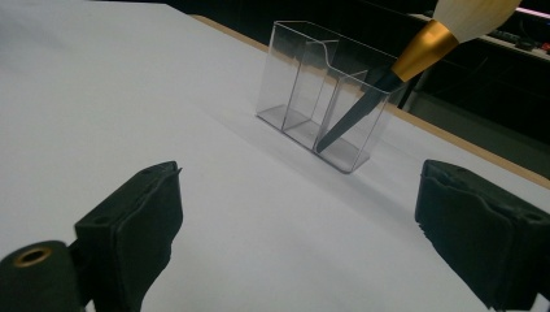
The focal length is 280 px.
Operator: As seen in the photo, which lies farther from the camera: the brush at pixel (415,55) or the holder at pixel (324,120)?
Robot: The holder
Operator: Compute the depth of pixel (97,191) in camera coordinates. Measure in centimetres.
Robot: Approximately 18.7 centimetres
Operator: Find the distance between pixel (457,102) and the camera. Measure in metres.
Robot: Approximately 1.475 metres
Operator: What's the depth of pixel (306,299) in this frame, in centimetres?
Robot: Approximately 16.1 centimetres
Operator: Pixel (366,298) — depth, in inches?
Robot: Approximately 6.7 inches
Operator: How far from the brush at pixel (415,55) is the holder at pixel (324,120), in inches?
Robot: Approximately 3.5 inches
